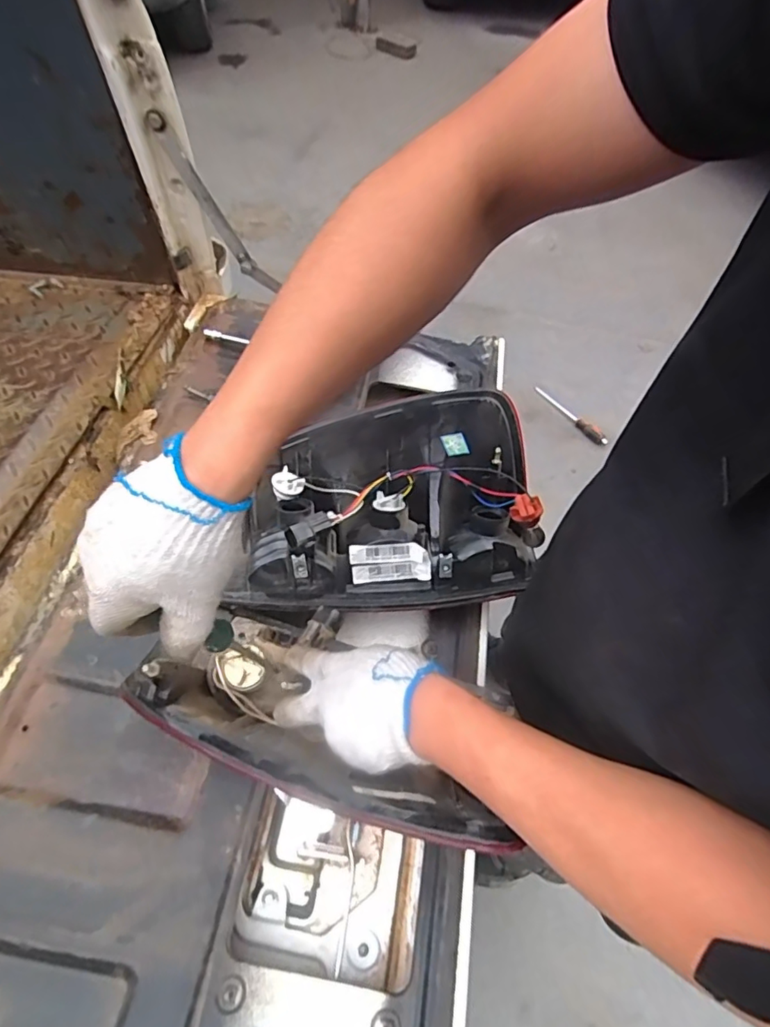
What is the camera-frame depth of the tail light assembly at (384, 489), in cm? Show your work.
Edge pixels: (247, 519), (538, 499)
Actual size across the line of sight ~ 31.5 cm
Size in pixels = sqrt((538 - 247)**2 + (519 - 499)**2) = 292 px
Focal length ~ 540 px
Distance from the camera = focal length * actual size / size in pixels = 540 * 31.5 / 292 = 58.3 cm
